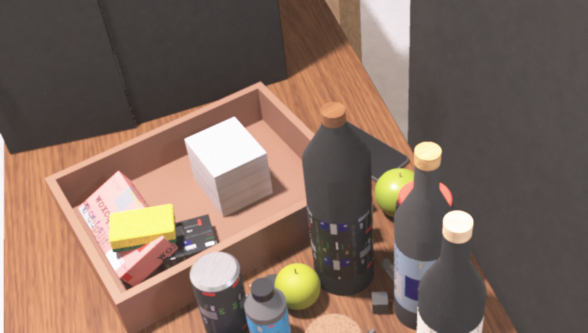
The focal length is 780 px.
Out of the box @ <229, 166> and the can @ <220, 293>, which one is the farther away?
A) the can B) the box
B)
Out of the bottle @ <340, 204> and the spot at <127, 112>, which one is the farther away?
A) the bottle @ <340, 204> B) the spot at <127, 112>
B)
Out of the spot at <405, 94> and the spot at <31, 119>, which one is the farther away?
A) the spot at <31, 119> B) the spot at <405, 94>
B)
